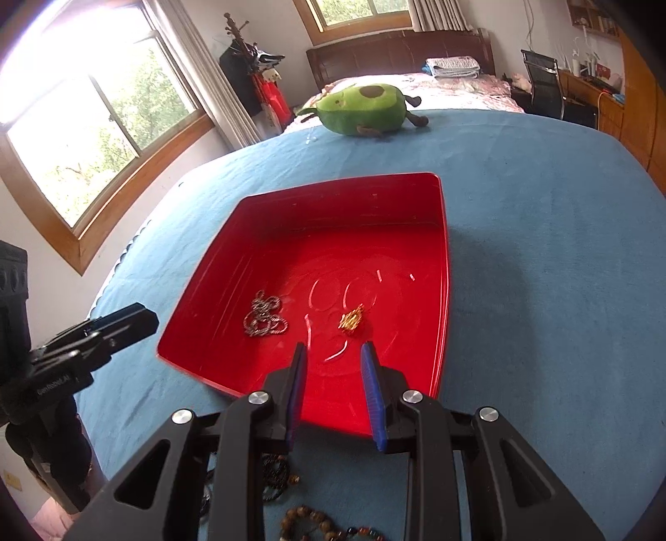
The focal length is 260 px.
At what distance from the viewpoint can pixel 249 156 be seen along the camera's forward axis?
60.9 cm

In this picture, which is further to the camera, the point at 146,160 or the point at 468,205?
the point at 146,160

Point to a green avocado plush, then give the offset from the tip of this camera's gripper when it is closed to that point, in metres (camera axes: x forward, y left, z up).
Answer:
(366, 109), offset (0.260, -0.062, 0.357)

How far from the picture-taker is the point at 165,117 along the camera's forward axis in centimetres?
125.8

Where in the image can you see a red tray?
(442, 251)

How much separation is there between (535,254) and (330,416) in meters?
0.251

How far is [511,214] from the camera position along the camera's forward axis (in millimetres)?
238

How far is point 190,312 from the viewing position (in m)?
0.245

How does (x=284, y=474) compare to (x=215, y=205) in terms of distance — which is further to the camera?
(x=215, y=205)

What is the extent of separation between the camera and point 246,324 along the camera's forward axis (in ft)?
0.888

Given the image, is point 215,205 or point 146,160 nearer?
point 215,205

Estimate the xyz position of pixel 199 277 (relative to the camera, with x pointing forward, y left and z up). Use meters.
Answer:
(0.258, 0.148, 0.007)

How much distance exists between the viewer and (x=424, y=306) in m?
0.217

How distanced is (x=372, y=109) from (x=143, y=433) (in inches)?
24.86

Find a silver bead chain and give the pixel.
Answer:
(264, 318)

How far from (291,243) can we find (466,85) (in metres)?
2.057

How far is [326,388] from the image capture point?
0.203 m

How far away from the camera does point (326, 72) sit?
1906 millimetres

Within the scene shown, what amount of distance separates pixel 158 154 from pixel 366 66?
197.9 centimetres

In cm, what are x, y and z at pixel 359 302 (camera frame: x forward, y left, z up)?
(24.3, -2.5, -1.8)
